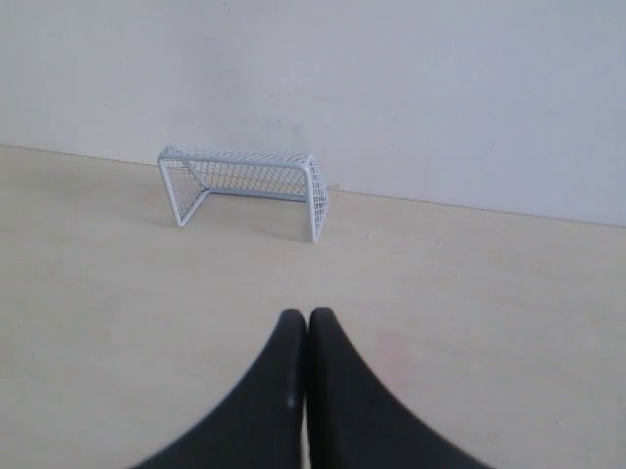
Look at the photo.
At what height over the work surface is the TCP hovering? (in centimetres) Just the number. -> 32.7
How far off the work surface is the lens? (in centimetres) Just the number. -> 42.7
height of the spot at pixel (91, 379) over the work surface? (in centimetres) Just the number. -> 0.0
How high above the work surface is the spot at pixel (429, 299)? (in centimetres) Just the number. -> 0.0
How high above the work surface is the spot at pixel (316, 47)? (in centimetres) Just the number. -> 22.0
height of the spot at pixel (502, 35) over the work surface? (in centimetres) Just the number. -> 24.1
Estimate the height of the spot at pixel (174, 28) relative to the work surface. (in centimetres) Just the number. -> 23.7
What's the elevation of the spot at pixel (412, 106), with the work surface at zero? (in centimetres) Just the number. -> 15.1
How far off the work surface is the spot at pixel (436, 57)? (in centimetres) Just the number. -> 21.4
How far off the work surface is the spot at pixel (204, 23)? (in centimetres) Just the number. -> 24.4
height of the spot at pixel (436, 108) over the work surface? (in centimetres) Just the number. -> 15.0
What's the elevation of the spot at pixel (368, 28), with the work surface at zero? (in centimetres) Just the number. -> 24.5
